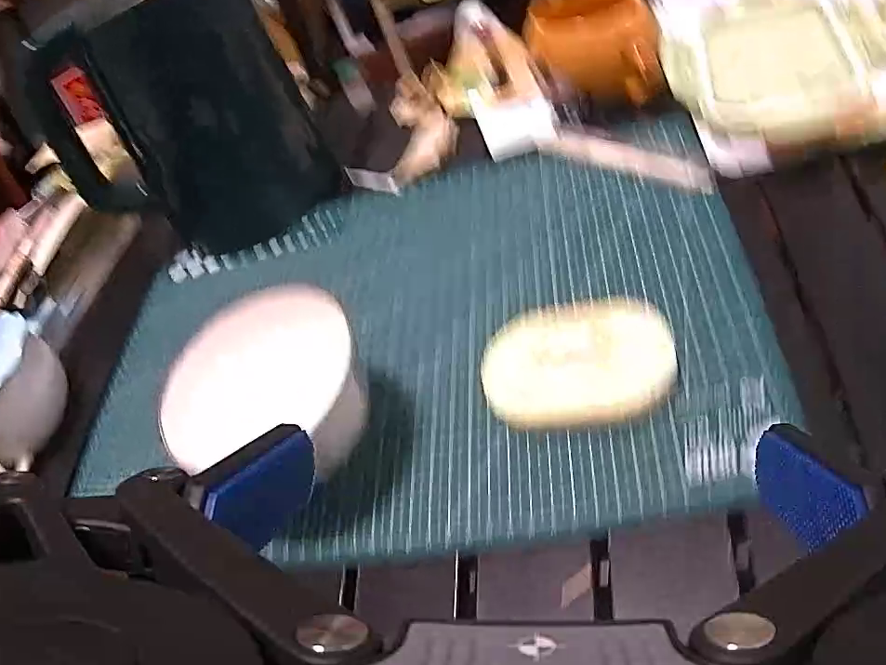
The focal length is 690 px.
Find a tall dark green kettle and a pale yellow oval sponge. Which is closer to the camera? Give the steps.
Tall dark green kettle: pixel (184, 102), depth ~ 44.1 cm
Pale yellow oval sponge: pixel (579, 360), depth ~ 34.0 cm
Depths: 34.0 < 44.1
Closer to the camera: pale yellow oval sponge
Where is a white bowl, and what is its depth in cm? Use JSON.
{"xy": [258, 374], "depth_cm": 33.3}
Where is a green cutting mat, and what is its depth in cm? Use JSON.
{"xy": [537, 223], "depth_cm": 45.1}
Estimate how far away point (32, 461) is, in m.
0.396
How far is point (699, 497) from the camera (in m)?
0.287
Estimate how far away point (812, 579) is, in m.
0.063
